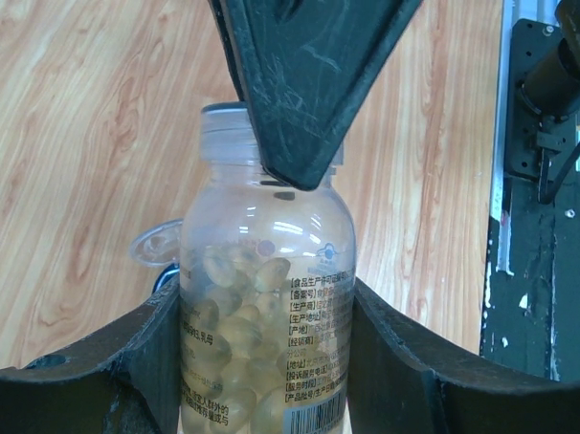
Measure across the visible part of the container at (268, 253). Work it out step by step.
Actual span ≈ 4.6 cm
Edge pixels: (180, 281), (353, 281)
Span in the image = 353 - 180 = 173 px
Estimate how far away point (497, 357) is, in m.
0.365
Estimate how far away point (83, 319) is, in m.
0.345
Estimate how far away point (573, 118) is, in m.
0.434
